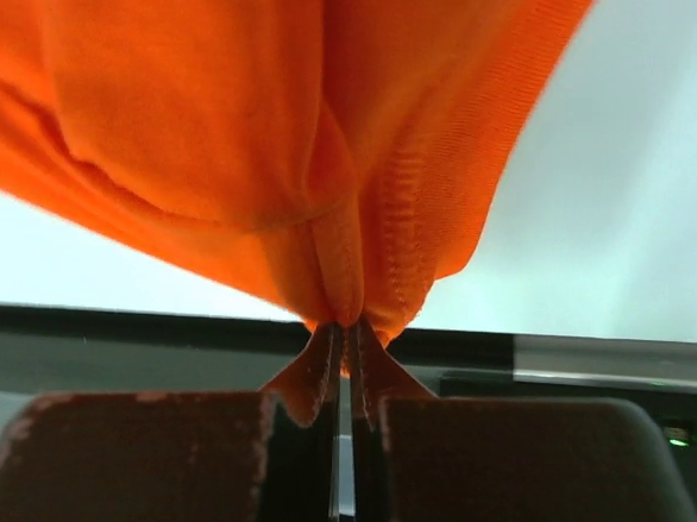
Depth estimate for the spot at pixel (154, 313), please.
25.5 cm
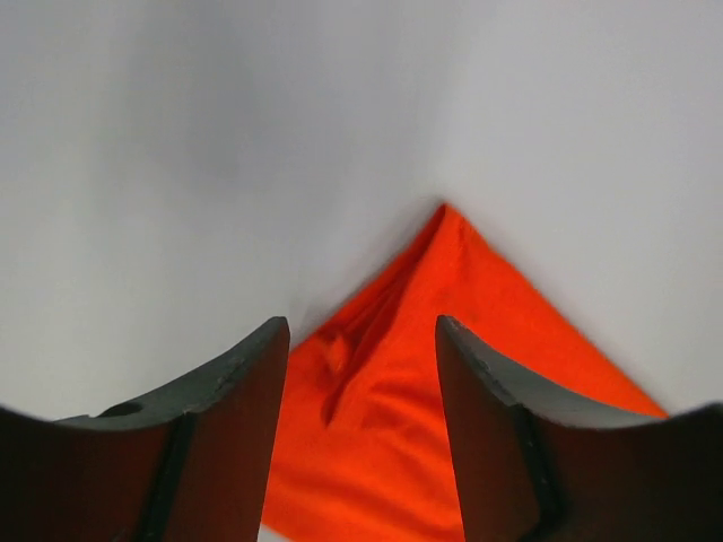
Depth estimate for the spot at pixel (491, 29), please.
19.0 cm
